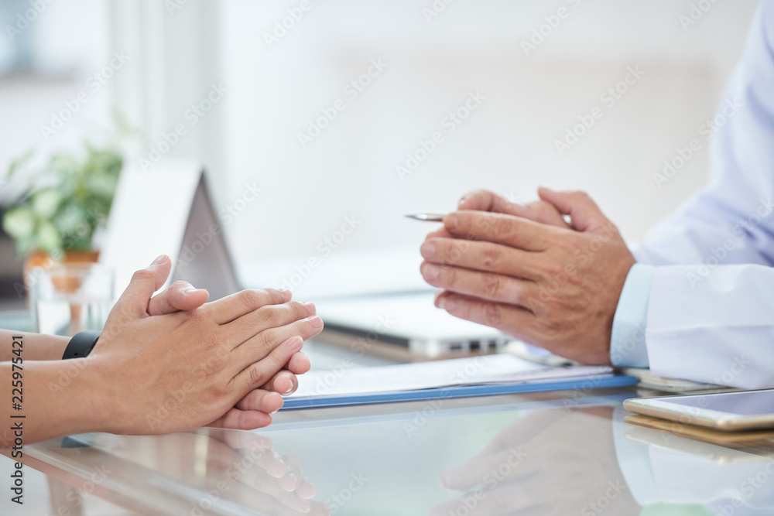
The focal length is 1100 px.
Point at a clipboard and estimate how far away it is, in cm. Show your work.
Position in the image: (453, 393)
Endpoints: (280, 408), (636, 381)
Span in pixels = sqrt((636 - 280)^2 + (408 - 381)^2) = 357 px
Physical span ≈ 27.1 cm
Distance from the camera = focal length * physical span / span in pixels = 1100 * 27.1 / 357 = 83.5 cm
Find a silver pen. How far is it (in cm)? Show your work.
Position in the image: (440, 216)
Endpoints: (405, 215), (571, 220)
Span in pixels = sqrt((571 - 405)^2 + (220 - 215)^2) = 166 px
Physical span ≈ 14.2 cm
Distance from the camera = focal length * physical span / span in pixels = 1100 * 14.2 / 166 = 94.1 cm
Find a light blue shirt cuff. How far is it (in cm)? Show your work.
Position in the image: (632, 319)
Endpoints: (625, 366), (640, 264)
Span in pixels = sqrt((640 - 625)^2 + (366 - 264)^2) = 103 px
Physical span ≈ 8.7 cm
Distance from the camera = focal length * physical span / span in pixels = 1100 * 8.7 / 103 = 92.9 cm
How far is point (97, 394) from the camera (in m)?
0.73
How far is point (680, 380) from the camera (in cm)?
87.6
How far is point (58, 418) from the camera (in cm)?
71.0
